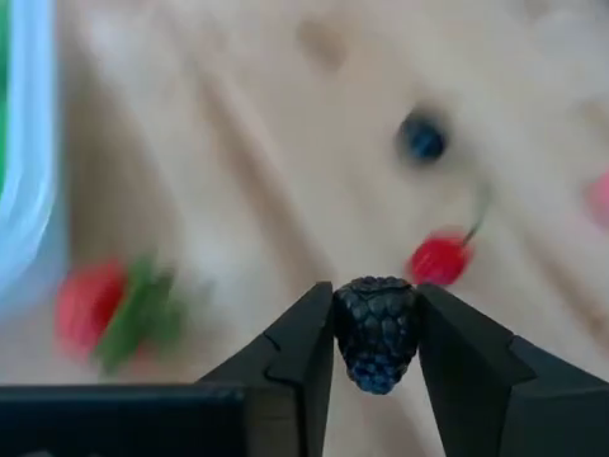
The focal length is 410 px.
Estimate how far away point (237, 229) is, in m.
0.169
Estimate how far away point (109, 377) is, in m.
0.136
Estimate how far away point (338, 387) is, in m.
0.150
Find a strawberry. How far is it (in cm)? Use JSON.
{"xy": [107, 309], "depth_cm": 12.4}
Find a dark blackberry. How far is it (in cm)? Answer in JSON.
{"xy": [377, 333], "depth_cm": 9.5}
